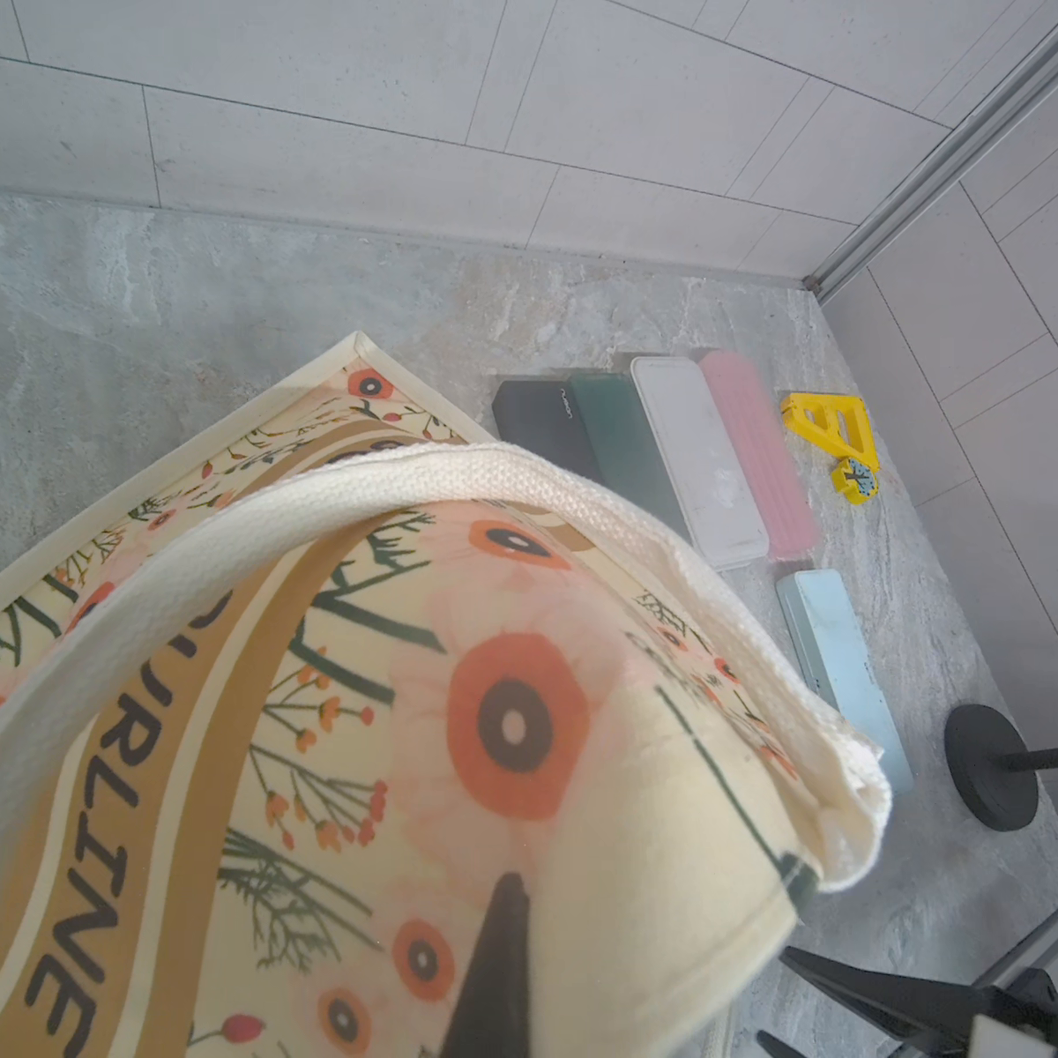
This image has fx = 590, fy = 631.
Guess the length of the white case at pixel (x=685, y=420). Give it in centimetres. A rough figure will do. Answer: around 20 cm
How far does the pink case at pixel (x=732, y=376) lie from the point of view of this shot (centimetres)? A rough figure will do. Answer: around 62 cm
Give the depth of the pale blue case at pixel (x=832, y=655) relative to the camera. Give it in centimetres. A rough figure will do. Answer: around 56 cm
